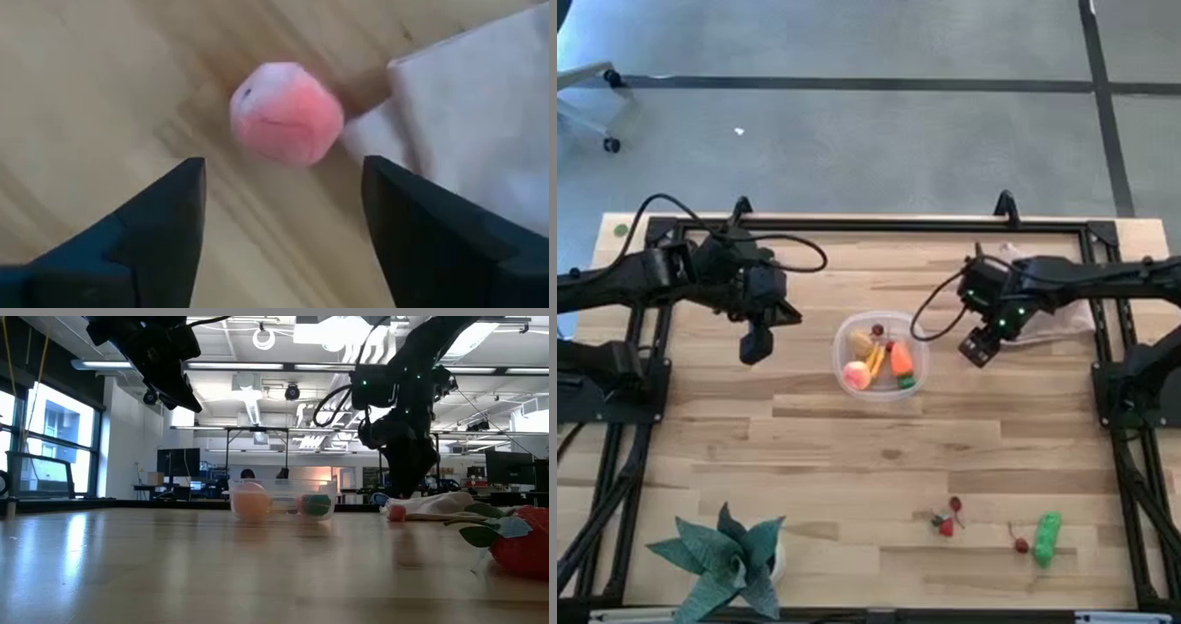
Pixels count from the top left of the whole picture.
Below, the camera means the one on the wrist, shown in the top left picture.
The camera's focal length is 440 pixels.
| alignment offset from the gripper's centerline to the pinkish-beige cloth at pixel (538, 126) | right: 80 mm / up: 2 mm |
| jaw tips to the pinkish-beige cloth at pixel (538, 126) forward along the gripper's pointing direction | 27 mm |
